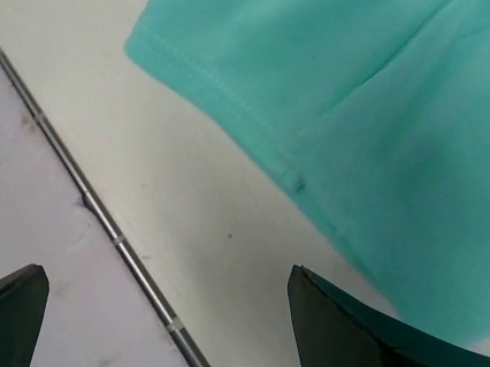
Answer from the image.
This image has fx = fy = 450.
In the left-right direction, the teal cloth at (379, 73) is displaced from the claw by 3.2 inches to the right.
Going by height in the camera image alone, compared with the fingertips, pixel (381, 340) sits lower.
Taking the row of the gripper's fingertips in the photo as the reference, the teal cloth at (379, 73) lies above it.
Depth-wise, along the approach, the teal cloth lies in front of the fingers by 3.0 inches.
